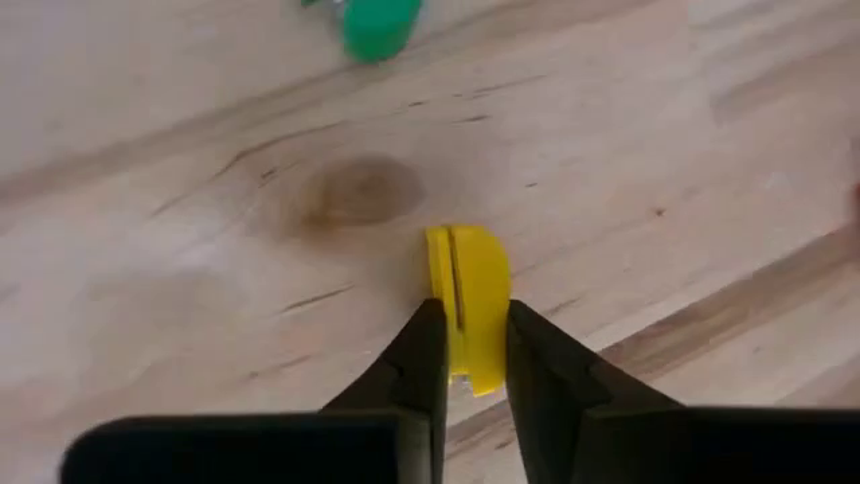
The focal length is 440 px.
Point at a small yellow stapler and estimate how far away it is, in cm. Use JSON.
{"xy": [468, 274], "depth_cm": 10.2}
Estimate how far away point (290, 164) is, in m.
0.105
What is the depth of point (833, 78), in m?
0.142
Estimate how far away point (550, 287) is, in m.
0.122
